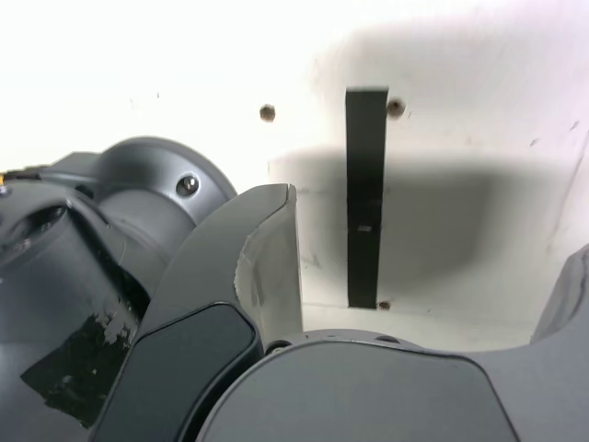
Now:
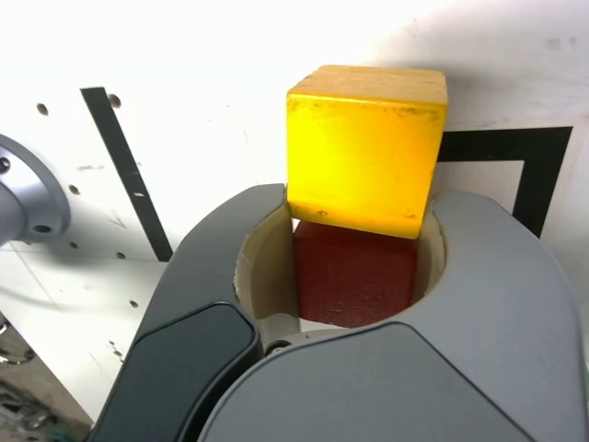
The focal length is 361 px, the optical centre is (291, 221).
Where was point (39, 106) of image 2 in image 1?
[263, 109]
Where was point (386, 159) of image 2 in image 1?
out of view
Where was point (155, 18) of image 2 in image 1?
[530, 0]
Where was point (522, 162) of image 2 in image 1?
out of view
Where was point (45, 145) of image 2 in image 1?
[247, 160]
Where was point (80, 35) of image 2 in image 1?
[387, 16]
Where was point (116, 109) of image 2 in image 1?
[391, 119]
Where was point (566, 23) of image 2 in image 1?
out of view
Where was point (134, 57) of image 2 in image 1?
[461, 52]
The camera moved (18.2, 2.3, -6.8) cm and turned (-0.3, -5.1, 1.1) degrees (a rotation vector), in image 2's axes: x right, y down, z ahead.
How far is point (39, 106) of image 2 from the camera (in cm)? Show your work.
Match in image 1: (263, 109)
Lens distortion: small
Without the rotation = (263, 109) rotated by (0.3, 5.1, -1.1) degrees = (293, 108)
Disparity in x = 293 − 39 = 254 px
Pixels from centre = 293 − 291 = 2 px
Depth = (focal length × move right − pixels from centre × move ahead) / disparity = (361 × 18.2 − 2 × (-6.8)) / 254 = (6570.2 − (-13.6)) / 254 = 6583.8 / 254 = 25.9 cm
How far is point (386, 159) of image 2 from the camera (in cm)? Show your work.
Match in image 1: out of view, so can't triangulate
Depth by eye ≈ 9.4 cm
